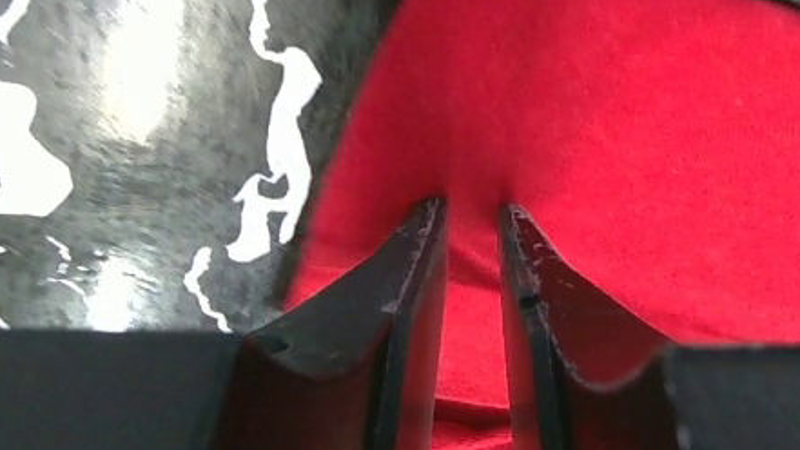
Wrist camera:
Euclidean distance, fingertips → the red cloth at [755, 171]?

6.6 centimetres

